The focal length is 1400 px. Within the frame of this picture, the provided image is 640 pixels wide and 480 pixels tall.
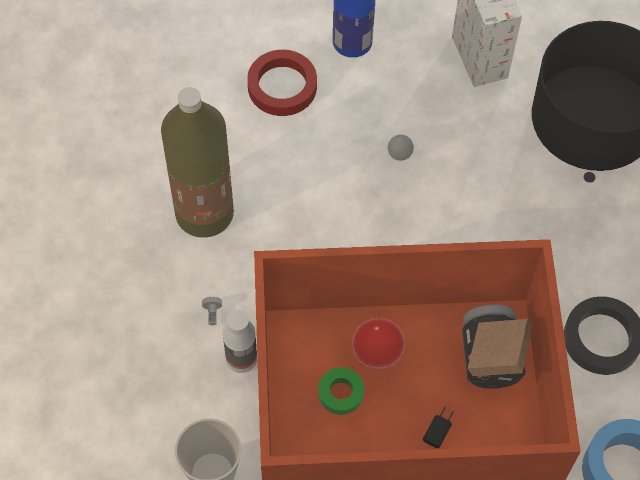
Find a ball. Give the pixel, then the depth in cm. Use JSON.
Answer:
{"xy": [400, 147], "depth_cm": 211.3}

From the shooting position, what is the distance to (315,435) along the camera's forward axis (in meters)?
1.936

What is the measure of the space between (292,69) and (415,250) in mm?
474

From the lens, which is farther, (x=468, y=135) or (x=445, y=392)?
(x=468, y=135)

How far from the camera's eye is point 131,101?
7.186 feet

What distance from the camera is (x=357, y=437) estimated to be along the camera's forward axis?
1.935 metres

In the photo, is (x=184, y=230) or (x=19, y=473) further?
(x=184, y=230)

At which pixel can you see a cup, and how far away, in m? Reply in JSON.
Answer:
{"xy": [208, 450], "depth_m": 1.913}

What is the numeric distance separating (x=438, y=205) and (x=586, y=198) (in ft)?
0.737

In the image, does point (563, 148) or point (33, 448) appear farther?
point (563, 148)

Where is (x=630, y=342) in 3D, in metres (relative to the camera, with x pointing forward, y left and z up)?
(1.985, -0.440, -0.145)

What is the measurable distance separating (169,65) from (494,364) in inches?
29.23

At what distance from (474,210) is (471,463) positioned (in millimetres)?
468

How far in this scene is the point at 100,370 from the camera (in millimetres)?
1981

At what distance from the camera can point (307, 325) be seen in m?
2.013

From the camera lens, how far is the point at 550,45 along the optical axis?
2.107 meters

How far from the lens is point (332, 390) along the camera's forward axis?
1967 millimetres

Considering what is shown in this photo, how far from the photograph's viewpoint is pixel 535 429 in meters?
1.943

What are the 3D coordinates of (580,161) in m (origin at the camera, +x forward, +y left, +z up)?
(2.125, -0.395, 0.119)
